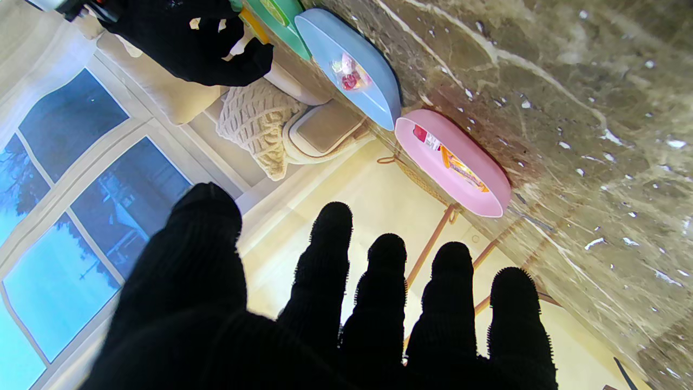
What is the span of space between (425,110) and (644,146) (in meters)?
0.162

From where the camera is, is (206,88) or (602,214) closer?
(602,214)

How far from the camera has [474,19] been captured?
14.0cm

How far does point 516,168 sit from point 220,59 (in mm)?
329

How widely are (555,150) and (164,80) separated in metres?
0.751

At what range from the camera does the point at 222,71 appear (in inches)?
13.14

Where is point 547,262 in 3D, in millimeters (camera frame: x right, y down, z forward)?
(247, 80, 371)

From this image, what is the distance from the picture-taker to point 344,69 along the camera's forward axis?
29.2 cm

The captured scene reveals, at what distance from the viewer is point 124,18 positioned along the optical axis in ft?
0.825

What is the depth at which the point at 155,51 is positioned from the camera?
0.279m

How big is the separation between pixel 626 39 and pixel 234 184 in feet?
1.912

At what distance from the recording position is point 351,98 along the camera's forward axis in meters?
0.362

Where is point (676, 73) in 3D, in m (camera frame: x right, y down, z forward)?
(0.104, -0.040, 0.091)

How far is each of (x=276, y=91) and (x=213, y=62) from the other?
0.316 m

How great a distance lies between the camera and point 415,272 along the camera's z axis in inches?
23.11

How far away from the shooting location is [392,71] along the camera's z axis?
26.2cm

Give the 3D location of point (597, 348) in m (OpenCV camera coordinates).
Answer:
(0.404, 0.243, 0.476)

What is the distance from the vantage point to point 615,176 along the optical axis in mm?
149

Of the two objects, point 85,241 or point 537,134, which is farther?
point 85,241

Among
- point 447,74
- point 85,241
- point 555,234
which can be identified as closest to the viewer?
point 447,74

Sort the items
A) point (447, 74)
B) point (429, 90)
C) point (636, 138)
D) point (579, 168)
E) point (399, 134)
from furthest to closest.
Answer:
point (399, 134)
point (429, 90)
point (447, 74)
point (579, 168)
point (636, 138)

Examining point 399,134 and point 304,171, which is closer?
point 399,134

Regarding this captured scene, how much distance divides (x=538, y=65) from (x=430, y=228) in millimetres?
495
